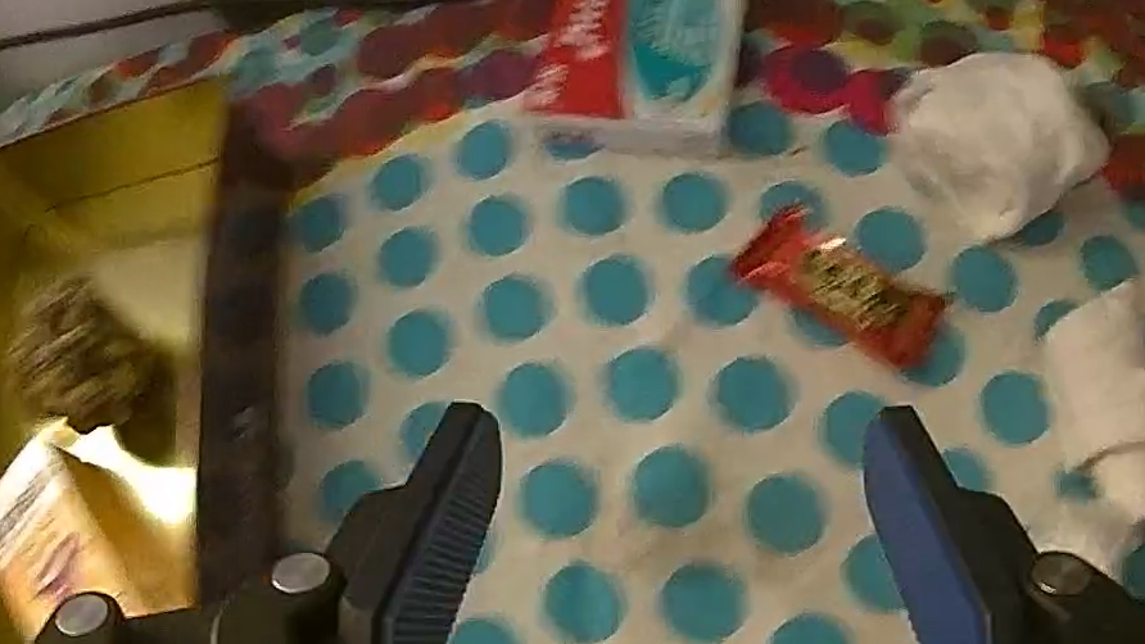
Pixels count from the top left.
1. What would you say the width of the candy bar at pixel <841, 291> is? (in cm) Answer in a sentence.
In reality, the candy bar at pixel <841, 291> is 2.4 cm wide.
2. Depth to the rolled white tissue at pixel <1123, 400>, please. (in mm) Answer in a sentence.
The rolled white tissue at pixel <1123, 400> lies at roughly 187 mm from the camera.
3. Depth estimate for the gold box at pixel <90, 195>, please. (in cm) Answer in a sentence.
The range from the camera to the gold box at pixel <90, 195> is 27.6 cm.
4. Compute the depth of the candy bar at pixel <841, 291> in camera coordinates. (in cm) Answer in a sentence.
The distance between the lens and the candy bar at pixel <841, 291> is 23.0 cm.
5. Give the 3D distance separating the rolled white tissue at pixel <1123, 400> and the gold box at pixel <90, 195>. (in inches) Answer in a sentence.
Measured in 3D, the distance from the rolled white tissue at pixel <1123, 400> to the gold box at pixel <90, 195> is 15.6 in.
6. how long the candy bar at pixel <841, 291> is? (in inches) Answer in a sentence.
The estimate for the length of the candy bar at pixel <841, 291> is 2.5 in.
